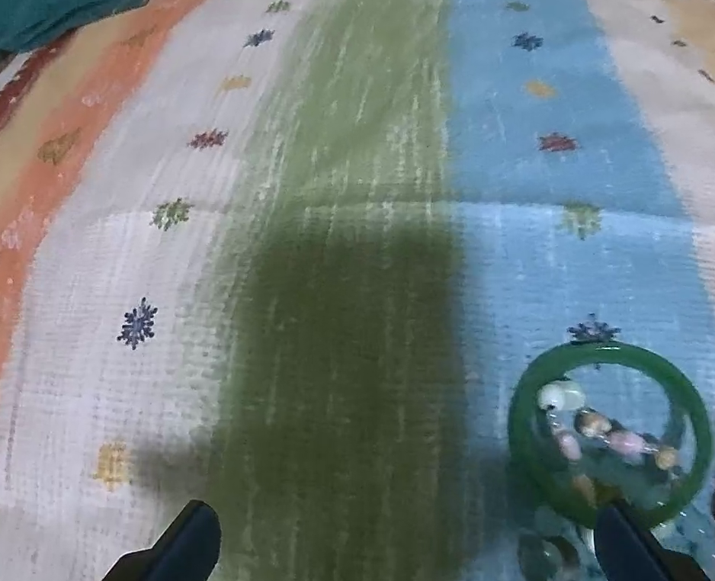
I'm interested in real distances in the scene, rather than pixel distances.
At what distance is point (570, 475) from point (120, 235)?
0.23m

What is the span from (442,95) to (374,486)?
20.8cm

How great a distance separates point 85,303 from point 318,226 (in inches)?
4.55

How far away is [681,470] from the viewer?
13.1 centimetres

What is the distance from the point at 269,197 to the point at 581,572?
7.91 inches

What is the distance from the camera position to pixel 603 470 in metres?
0.14

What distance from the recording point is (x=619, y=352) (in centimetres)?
15.8

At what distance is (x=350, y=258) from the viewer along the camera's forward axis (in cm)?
19.3

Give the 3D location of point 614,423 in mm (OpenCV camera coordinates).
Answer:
(92, 45, 145)

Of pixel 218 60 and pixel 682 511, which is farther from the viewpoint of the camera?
pixel 218 60

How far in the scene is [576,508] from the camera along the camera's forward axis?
0.13 metres

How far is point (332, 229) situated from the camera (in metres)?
0.20

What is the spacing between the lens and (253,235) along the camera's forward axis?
204 millimetres

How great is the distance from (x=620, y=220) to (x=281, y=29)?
270mm

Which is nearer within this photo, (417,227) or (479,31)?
(417,227)

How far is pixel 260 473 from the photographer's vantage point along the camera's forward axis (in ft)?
0.48

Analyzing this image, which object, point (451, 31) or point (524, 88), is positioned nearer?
point (524, 88)

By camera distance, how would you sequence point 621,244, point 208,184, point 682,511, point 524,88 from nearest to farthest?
point 682,511, point 621,244, point 208,184, point 524,88

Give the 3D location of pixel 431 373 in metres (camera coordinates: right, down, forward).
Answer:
(0.026, 0.030, 0.163)

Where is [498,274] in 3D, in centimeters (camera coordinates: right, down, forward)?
(5.6, -0.8, 18.3)

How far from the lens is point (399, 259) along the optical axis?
191 mm

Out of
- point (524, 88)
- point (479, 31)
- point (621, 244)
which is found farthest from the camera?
point (479, 31)

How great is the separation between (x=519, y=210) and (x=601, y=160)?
62mm
